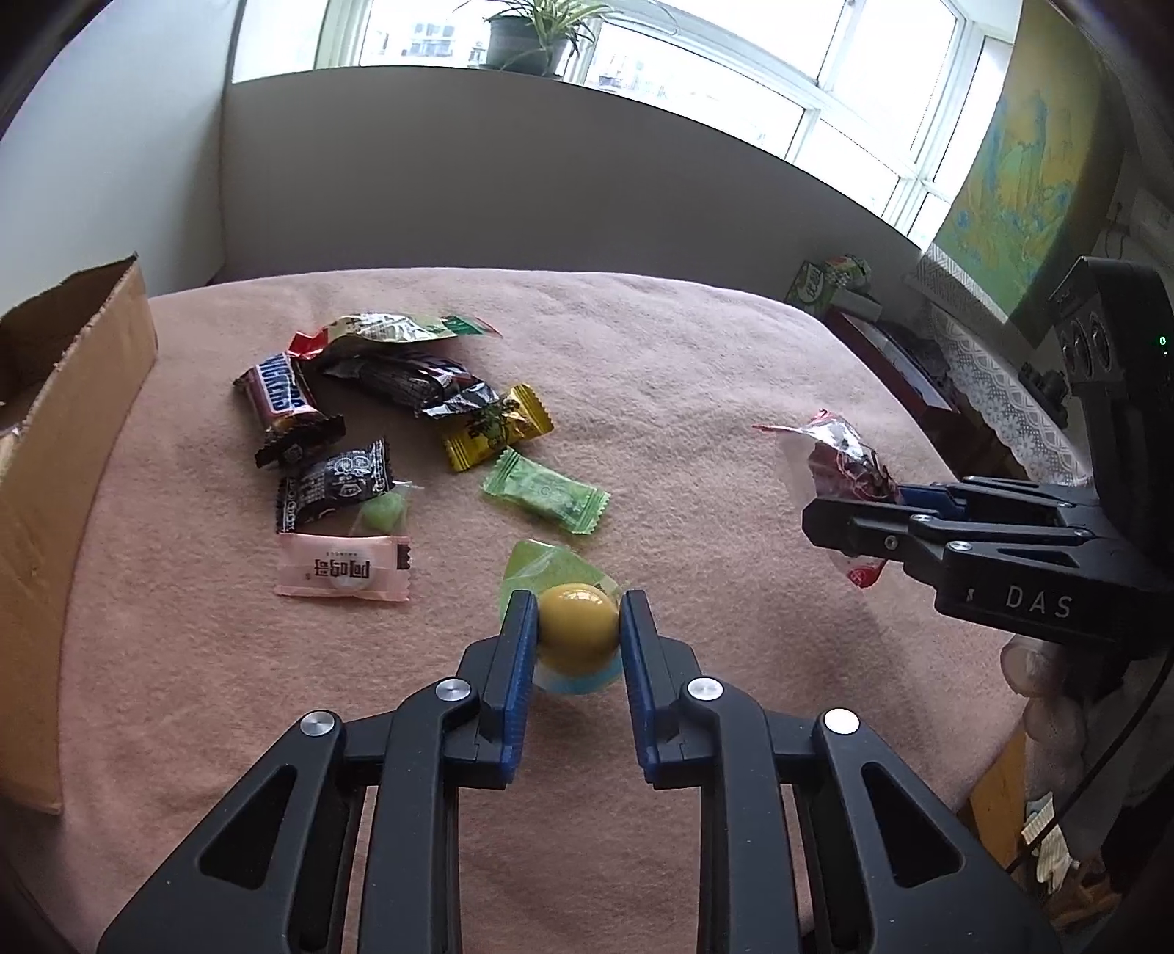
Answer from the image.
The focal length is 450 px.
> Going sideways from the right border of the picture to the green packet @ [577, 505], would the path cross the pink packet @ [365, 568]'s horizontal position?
No.
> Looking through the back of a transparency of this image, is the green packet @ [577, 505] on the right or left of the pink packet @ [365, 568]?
Left.
